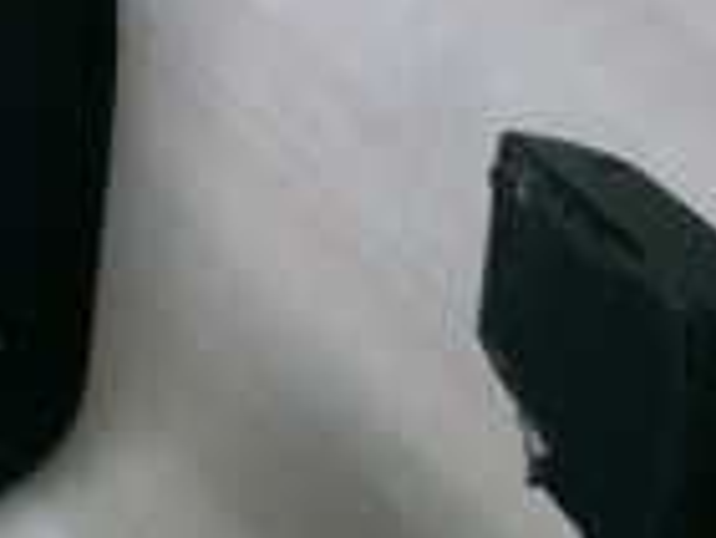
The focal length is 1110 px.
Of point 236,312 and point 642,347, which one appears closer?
point 642,347

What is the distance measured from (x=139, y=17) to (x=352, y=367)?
6.2 cm

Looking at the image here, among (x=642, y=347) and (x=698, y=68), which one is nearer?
(x=642, y=347)

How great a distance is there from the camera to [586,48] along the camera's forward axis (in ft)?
0.536

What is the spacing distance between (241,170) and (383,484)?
0.047 meters

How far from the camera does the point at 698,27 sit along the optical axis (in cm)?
16.4

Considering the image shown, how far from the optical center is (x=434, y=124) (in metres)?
0.160

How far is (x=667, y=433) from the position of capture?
3.08 inches

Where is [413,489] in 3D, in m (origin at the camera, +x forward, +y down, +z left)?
(0.147, 0.028, -0.006)

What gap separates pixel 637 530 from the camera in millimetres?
82

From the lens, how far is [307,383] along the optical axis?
0.492ft

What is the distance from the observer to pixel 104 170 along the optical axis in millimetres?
155

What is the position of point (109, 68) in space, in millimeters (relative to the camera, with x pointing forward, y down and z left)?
(159, -30, 37)

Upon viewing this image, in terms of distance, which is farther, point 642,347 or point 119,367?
point 119,367

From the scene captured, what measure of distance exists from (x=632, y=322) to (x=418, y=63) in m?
0.088

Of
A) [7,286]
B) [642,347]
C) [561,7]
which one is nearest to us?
[642,347]

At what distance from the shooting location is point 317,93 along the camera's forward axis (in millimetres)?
161

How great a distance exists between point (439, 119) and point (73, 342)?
6.0cm

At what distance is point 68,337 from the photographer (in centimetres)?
14.6

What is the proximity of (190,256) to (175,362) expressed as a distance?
0.015 metres

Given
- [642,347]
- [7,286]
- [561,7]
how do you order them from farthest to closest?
[561,7]
[7,286]
[642,347]

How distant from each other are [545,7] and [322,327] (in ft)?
0.188

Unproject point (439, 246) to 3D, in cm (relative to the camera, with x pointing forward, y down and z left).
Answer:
(15.5, -0.3, -1.0)
